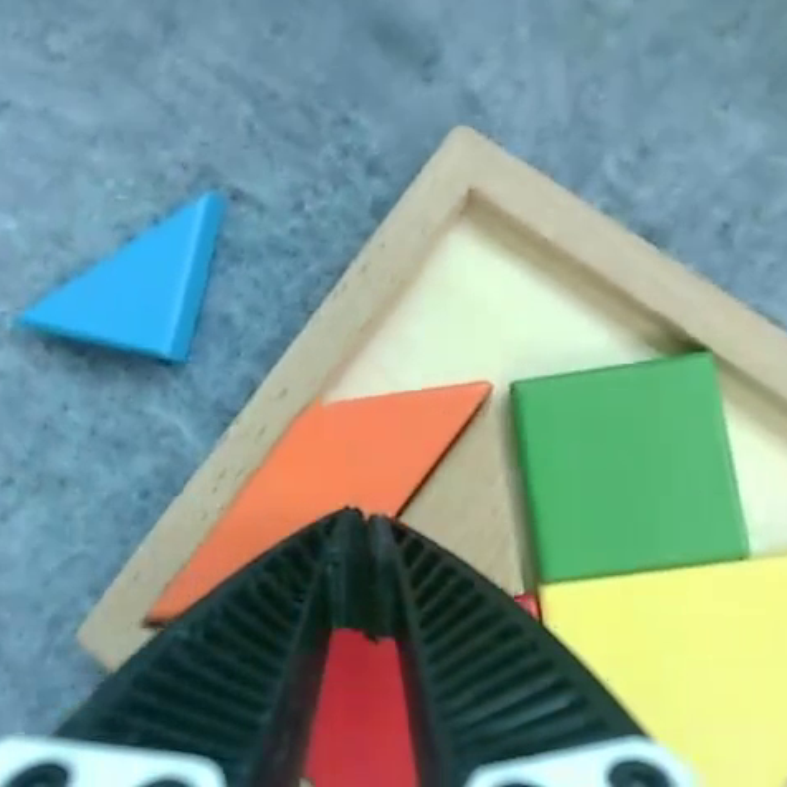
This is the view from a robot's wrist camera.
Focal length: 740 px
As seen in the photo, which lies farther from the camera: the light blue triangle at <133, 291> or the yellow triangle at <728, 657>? The light blue triangle sits farther back.
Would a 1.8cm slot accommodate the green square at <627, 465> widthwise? No.
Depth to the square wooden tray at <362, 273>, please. Estimated at 13.7cm.
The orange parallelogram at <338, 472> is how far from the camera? 13.3cm, roughly.
